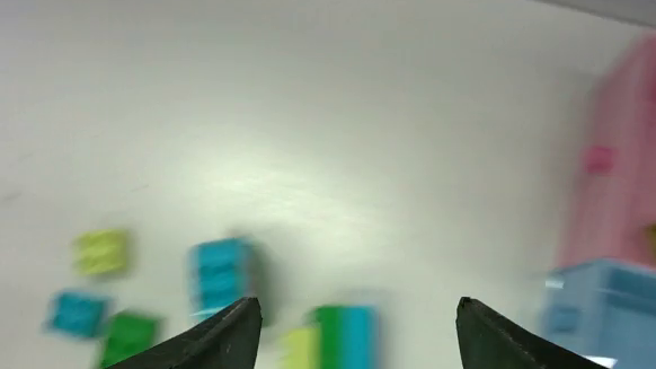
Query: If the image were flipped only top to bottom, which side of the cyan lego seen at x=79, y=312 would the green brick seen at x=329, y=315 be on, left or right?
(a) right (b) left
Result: (a) right
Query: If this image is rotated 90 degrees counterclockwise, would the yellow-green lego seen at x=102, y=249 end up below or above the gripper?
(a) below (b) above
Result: (a) below
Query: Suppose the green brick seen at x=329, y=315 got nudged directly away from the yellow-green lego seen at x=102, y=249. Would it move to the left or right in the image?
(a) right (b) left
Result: (a) right
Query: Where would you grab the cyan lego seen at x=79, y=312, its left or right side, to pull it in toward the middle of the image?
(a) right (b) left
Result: (a) right
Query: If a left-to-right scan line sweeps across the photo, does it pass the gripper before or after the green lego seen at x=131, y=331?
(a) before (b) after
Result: (b) after
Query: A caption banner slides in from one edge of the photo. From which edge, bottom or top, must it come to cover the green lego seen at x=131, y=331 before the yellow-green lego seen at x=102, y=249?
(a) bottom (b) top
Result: (a) bottom
